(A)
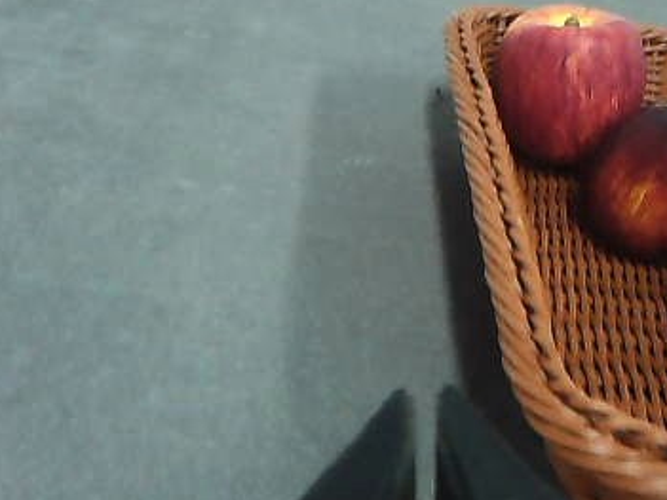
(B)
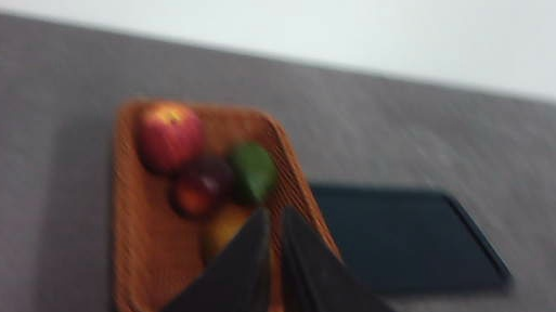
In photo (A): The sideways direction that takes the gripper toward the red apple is right.
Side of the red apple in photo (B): left.
